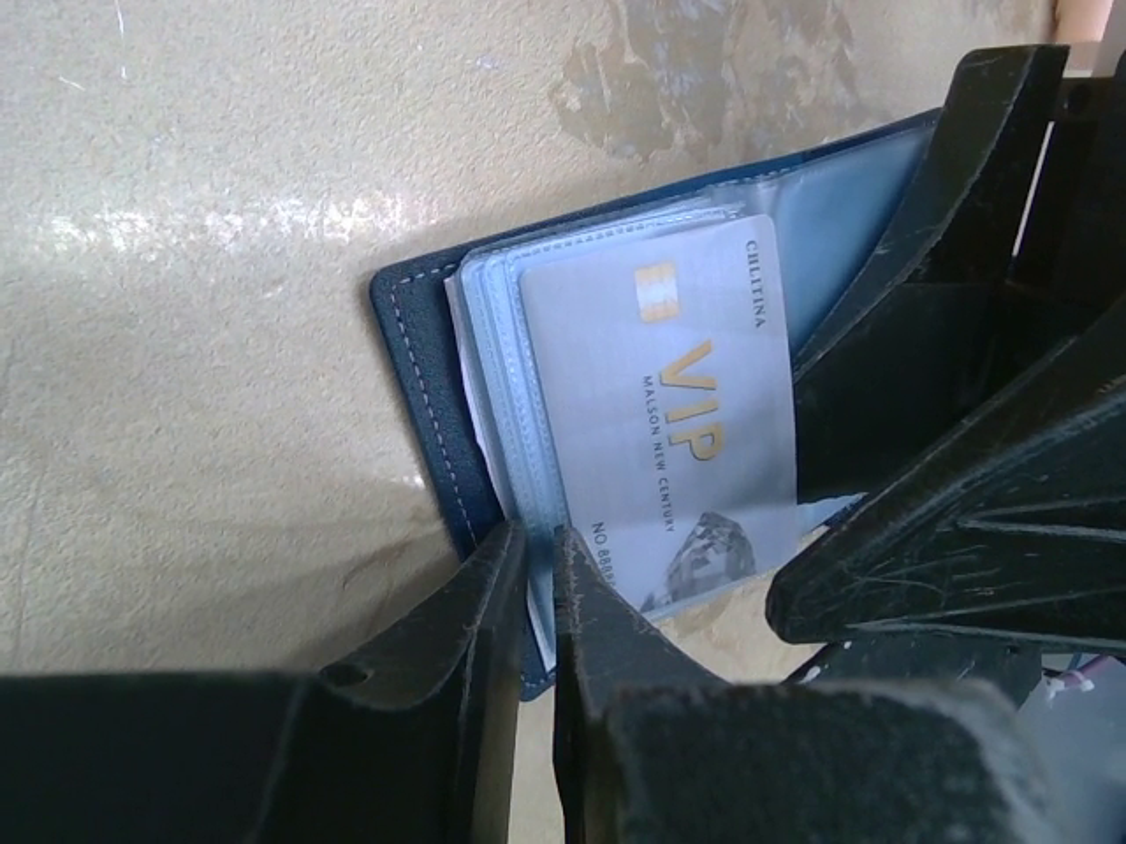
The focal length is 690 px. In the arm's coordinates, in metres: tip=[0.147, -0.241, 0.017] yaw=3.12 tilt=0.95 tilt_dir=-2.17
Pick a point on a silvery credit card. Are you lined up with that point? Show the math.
Silvery credit card: pixel (658, 333)
Where the gripper would land if lowered straight down: (536, 540)
Gap right in the picture ≈ 0.017 m
Gap up in the picture ≈ 0.044 m
Picture right, in the arm's axes = (cos(yaw), sin(yaw)) = (cos(3.12), sin(3.12)) = (-1.000, 0.022)
Picture up, in the arm's axes = (-sin(yaw), cos(yaw)) = (-0.022, -1.000)
Move = gap right × picture right + gap up × picture up = 0.017 × (-1.000, 0.022) + 0.044 × (-0.022, -1.000) = (-0.018, -0.044) m
Goal = tip + move = (0.147, -0.241) + (-0.018, -0.044) = (0.129, -0.285) m
Length of the move = √((-0.018)² + (-0.044)²) = 0.048 m
Lined up (within 0.02 m)? 0.048 ≥ 0.02, so no
